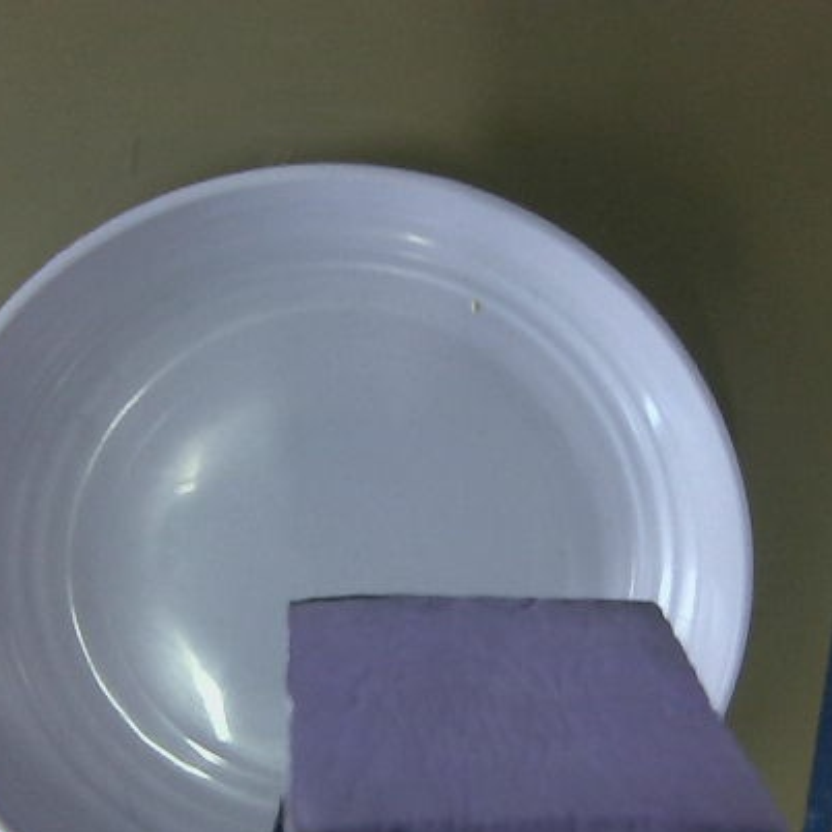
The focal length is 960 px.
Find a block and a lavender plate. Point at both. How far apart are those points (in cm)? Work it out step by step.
Block: at (520, 795), depth ≈ 11.9 cm
Lavender plate: at (119, 539), depth ≈ 24.0 cm
Offset across the image ≈ 9.1 cm
Depth offset = 24.0 − 11.9 = 12.1 cm
Straight-line distance = √(offset across the image² + depth offset²) = √(9.1² + 12.1²) = 15.1 cm
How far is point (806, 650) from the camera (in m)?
0.270
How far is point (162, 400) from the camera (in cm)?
23.1
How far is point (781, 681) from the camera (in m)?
0.272
